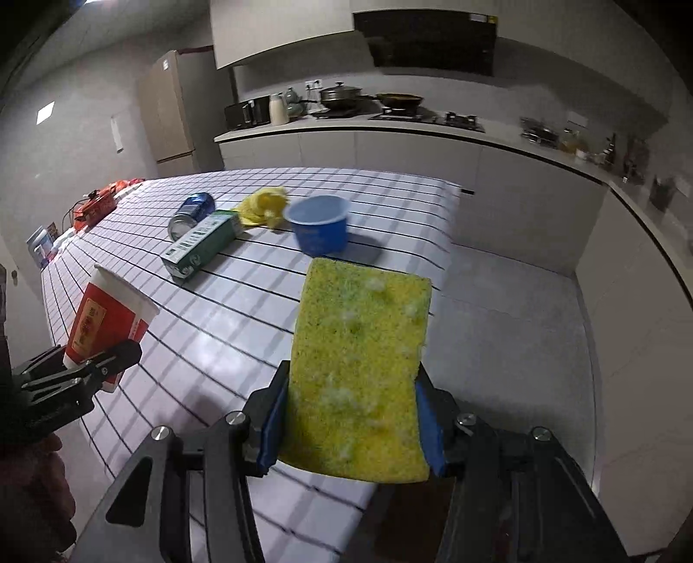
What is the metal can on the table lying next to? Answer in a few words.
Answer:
A green and white box
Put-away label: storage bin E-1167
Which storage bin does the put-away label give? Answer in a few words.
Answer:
Storage bin E-1167
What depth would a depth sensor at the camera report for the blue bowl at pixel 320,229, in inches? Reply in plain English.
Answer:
The estimated depth of the blue bowl at pixel 320,229 from the camera is 11.6 inches.
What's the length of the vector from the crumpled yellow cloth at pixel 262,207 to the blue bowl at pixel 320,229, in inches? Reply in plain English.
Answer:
The actual distance between the crumpled yellow cloth at pixel 262,207 and the blue bowl at pixel 320,229 is close to 5.4 inches.
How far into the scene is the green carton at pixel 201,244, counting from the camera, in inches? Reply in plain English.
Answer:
The distance from the camera to the green carton at pixel 201,244 is 12.5 inches.
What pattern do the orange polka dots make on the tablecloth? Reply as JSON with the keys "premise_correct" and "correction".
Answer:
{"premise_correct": false, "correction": "The tablecloth has no orange polka dots; it is white with a grid of dark lines."}
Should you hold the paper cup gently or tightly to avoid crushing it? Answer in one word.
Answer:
Gently
